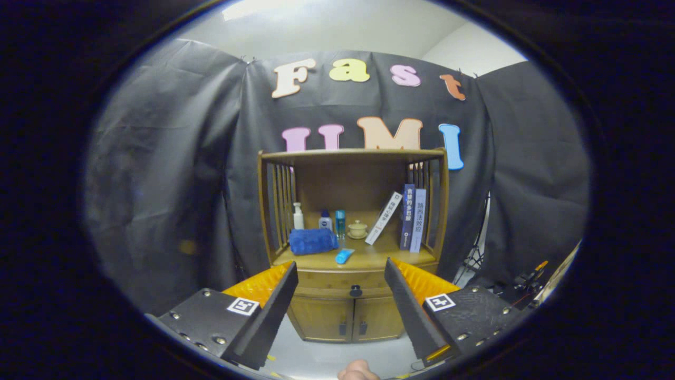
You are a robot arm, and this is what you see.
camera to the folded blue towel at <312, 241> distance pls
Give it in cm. 59.1 centimeters
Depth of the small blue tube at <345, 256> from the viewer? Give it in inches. 20.3 inches
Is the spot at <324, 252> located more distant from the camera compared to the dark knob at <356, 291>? yes
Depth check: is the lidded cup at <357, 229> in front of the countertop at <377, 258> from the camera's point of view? no
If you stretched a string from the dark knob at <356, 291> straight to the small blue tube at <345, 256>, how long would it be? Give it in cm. 13.6 centimeters
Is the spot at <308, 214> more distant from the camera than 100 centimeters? no
